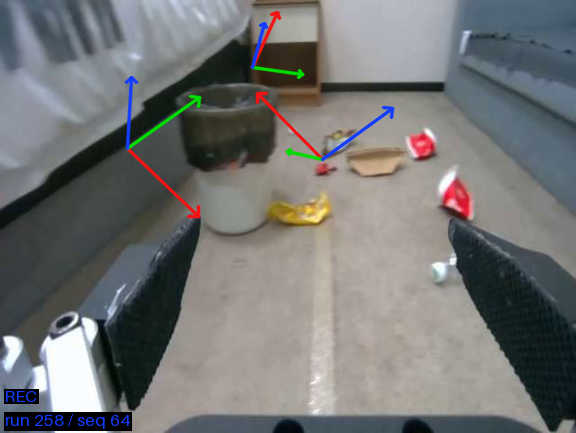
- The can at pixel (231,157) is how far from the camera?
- 67.4 centimeters
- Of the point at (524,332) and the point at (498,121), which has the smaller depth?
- the point at (524,332)
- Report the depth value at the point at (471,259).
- 10.0 centimeters
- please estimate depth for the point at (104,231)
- 75.4 centimeters
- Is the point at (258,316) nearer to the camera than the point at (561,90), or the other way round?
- the point at (258,316)
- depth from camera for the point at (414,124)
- 141.5 centimeters
